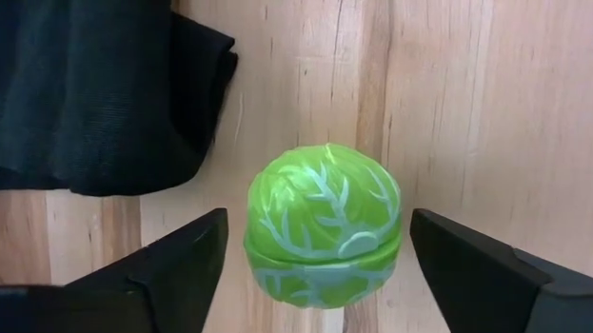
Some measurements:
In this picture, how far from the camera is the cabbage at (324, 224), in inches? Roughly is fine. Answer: Depth: 3 in.
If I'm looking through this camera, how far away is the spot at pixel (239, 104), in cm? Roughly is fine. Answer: I'd say 11 cm.
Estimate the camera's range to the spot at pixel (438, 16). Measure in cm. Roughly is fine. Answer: Estimated at 10 cm.
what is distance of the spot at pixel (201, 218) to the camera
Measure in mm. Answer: 95 mm or so.
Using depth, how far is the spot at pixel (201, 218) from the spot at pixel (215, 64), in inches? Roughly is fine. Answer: The distance is about 2 in.
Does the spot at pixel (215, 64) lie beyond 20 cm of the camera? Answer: no
